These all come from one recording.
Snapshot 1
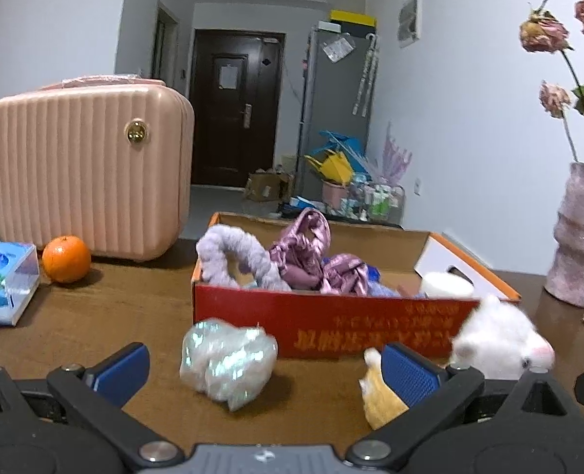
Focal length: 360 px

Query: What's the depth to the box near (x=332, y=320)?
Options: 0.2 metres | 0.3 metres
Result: 0.3 metres
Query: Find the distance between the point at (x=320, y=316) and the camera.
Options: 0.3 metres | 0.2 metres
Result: 0.3 metres
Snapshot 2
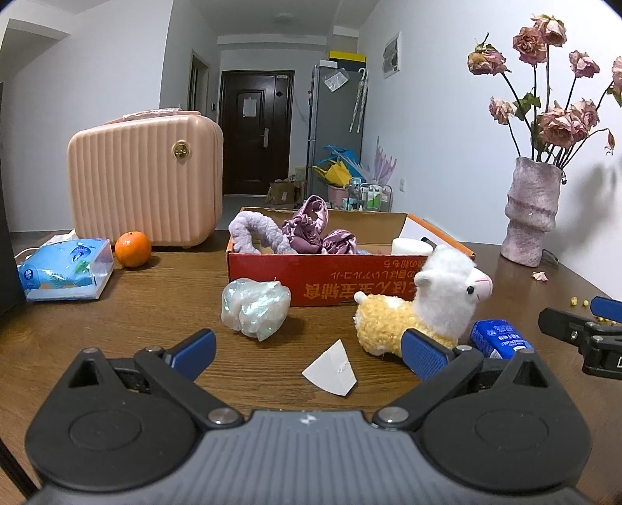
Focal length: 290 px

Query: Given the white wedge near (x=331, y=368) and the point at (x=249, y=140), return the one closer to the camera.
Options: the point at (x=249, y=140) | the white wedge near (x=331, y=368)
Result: the white wedge near (x=331, y=368)
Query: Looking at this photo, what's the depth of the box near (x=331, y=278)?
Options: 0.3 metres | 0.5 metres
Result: 0.3 metres
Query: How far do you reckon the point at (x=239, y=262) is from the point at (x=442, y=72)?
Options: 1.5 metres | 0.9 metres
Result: 1.5 metres
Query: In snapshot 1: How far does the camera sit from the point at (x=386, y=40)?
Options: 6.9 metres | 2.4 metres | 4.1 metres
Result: 2.4 metres
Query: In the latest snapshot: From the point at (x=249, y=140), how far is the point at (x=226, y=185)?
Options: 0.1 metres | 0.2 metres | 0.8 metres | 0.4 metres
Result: 0.8 metres
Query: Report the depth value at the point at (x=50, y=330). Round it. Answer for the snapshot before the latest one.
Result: 0.3 metres.
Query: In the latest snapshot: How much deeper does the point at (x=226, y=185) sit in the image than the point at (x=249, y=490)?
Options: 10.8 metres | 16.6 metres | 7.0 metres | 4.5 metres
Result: 4.5 metres
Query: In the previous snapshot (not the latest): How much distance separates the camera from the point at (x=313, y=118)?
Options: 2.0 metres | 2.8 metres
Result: 2.8 metres
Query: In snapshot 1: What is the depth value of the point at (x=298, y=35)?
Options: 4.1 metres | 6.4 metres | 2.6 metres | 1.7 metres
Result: 4.1 metres
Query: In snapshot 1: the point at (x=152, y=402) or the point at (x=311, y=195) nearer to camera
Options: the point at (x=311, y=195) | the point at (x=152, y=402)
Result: the point at (x=152, y=402)
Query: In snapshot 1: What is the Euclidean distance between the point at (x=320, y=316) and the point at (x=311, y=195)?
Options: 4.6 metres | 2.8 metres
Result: 2.8 metres
